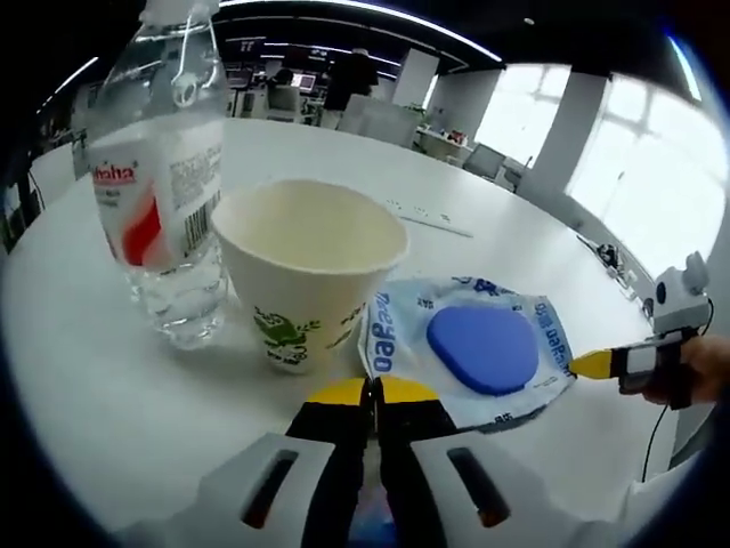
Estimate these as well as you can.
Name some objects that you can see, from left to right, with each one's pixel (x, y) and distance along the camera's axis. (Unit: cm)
1. office chair: [283, 102]; 189.1 cm
2. white paper cup: [305, 259]; 11.9 cm
3. computer monitor: [305, 82]; 229.0 cm
4. office chair: [368, 117]; 121.4 cm
5. office chair: [485, 161]; 239.5 cm
6. blue oval case: [493, 352]; 14.9 cm

